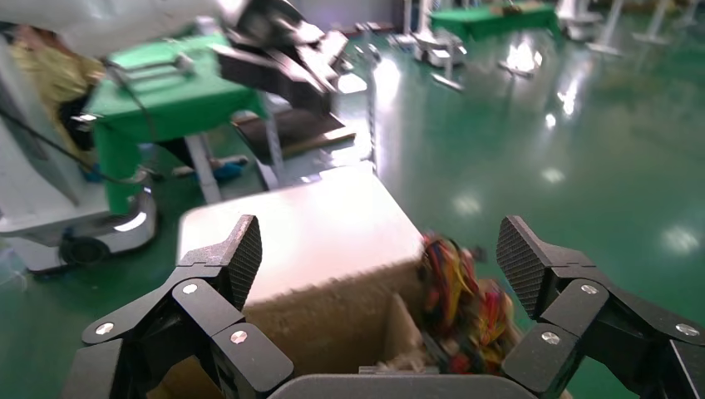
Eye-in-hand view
- the box at (332,319) z distance from camera: 44 cm.
- camera-to-surface at (322,286) distance: 43 cm.
- estimated 3D distance, the surface at (322,286) to the box at (332,319): 5 cm.
